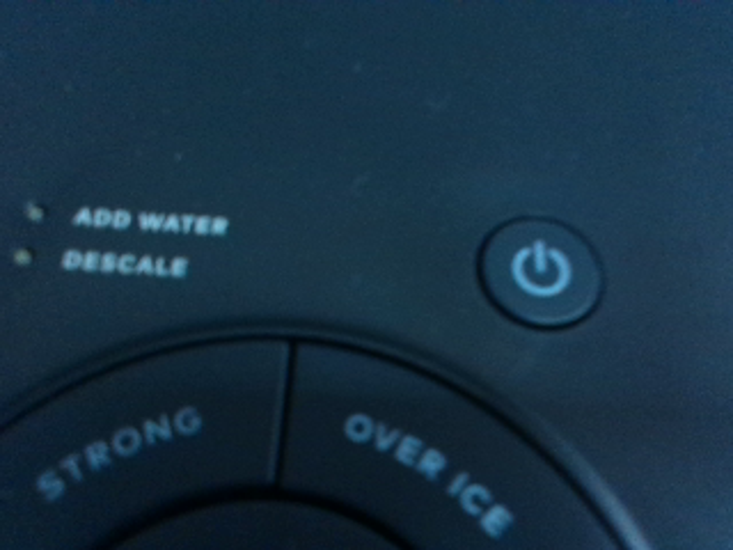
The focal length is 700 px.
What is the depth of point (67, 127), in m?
0.074
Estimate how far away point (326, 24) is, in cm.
8.2
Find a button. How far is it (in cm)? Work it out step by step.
Position in the image: (168, 429)
Edge pixels: (116, 372), (164, 504)
Apparent size = √((164 - 116)² + (504 - 372)²) = 140 px
True size ≈ 1.2 cm
Depth = focal length × true size / apparent size = 700 × 1.2 / 140 = 6.0 cm
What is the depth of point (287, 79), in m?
0.078
